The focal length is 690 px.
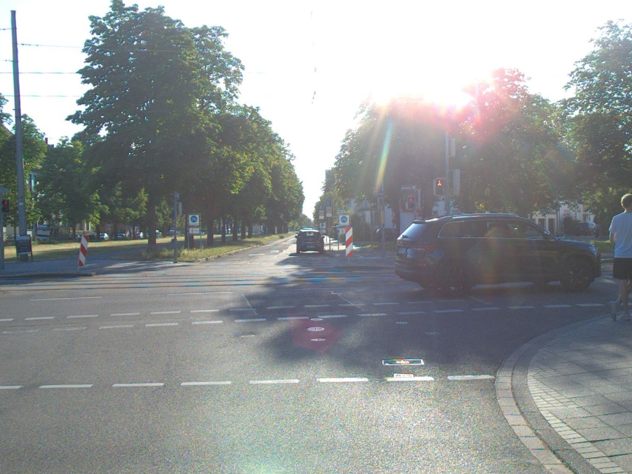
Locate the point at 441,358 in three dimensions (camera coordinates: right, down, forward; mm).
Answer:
(1489, 1371, 8098)

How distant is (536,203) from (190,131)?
30.9m

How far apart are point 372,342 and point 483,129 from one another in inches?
990

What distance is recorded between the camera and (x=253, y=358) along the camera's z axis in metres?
8.30

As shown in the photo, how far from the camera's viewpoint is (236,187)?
55.0 m

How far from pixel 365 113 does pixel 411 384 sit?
142 ft

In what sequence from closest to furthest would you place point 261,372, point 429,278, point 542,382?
point 542,382, point 261,372, point 429,278

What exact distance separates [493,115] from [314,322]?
23.2m

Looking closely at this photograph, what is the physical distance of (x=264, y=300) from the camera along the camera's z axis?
14.1 m

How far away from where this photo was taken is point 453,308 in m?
12.3

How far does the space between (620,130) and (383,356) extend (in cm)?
2961

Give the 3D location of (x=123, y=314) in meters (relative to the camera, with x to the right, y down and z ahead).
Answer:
(-3.46, 1.33, 12.55)

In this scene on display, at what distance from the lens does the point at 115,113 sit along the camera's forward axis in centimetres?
3691

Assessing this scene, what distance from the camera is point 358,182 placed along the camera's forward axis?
47.7 metres

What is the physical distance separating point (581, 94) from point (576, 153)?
5.37 m

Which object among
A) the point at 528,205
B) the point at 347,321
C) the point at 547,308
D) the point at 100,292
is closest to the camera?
the point at 347,321

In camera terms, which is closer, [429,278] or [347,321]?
[347,321]

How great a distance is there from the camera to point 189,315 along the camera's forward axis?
12.3 meters

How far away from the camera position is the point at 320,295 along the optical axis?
14878mm

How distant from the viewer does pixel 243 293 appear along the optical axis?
15660 millimetres

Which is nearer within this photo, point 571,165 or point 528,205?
point 571,165

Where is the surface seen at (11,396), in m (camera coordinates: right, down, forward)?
(-2.86, 1.43, 6.61)

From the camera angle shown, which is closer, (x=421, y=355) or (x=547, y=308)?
(x=421, y=355)
